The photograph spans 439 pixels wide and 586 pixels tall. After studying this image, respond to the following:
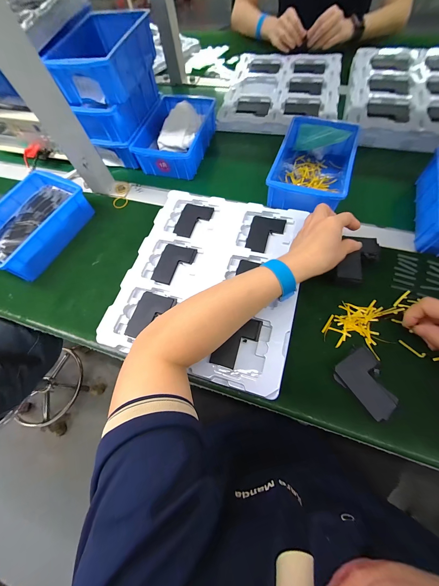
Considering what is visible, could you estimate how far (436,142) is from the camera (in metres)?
0.48

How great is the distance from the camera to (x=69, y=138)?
0.40 m

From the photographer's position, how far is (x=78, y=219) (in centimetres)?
44.5

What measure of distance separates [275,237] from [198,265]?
0.15m

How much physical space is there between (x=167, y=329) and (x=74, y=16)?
659 millimetres

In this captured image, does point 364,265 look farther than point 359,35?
No

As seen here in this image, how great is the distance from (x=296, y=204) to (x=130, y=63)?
401 mm

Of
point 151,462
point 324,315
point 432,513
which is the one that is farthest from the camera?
point 432,513

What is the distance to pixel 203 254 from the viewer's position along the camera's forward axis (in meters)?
0.40

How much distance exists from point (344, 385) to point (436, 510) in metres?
0.85

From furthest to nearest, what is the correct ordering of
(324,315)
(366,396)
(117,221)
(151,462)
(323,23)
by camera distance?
(323,23), (117,221), (324,315), (366,396), (151,462)

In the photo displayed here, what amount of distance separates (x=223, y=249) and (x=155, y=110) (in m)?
0.41

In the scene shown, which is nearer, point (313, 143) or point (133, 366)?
point (133, 366)

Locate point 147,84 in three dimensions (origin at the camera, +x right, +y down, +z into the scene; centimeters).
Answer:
(-15.7, -45.4, 48.5)

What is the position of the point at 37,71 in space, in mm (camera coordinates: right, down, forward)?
(-267, -325, 328)

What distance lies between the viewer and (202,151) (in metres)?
0.51

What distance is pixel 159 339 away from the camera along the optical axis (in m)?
0.24

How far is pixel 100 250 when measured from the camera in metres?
0.43

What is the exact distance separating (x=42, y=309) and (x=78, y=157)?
11.37 inches

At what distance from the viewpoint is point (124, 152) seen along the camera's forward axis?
0.49 metres

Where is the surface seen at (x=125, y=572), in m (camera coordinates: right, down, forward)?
(-0.049, 0.147, 0.117)

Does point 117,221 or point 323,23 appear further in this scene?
point 323,23

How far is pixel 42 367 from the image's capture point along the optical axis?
685mm
